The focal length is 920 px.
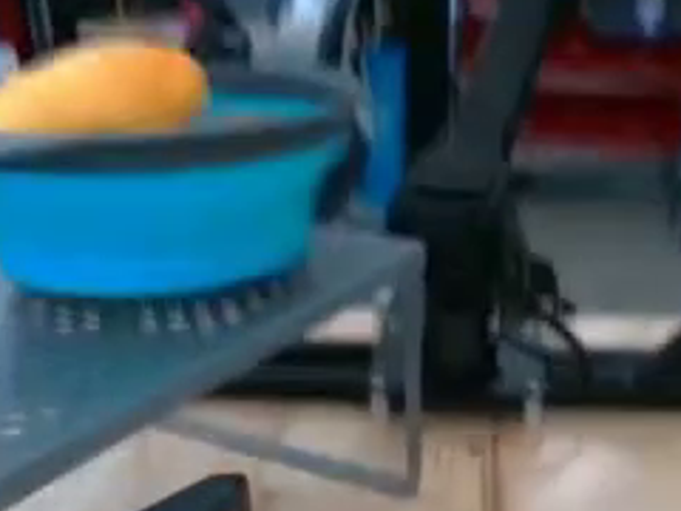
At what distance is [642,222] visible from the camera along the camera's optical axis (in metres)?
4.075

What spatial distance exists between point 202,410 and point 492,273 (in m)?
0.223

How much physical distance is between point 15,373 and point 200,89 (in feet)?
0.511

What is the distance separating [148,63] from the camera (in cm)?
42.8

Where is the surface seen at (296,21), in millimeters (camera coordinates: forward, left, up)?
(3675, 146, 879)

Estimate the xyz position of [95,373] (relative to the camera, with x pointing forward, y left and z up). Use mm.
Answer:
(348, 88, -44)

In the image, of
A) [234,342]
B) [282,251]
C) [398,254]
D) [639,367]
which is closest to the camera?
[234,342]

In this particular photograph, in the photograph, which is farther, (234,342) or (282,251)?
(282,251)

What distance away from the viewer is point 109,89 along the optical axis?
0.412m

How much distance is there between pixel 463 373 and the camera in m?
0.634

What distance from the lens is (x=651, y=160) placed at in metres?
4.136

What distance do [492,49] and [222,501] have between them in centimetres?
61.7

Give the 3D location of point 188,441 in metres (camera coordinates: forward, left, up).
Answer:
(0.616, 0.098, -0.124)

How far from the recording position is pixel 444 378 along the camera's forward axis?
636 mm

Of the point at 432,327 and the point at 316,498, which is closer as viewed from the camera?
the point at 316,498

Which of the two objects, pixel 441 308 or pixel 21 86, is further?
pixel 441 308

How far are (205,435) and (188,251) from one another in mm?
264

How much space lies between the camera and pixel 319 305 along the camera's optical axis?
416mm

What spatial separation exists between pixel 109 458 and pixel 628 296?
2.841 meters

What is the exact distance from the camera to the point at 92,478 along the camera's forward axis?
573mm

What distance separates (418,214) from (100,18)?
387.1cm

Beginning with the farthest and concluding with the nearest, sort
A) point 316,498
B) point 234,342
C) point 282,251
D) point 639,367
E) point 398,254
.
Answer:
point 639,367 → point 316,498 → point 398,254 → point 282,251 → point 234,342

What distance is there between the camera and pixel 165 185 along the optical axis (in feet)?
1.179
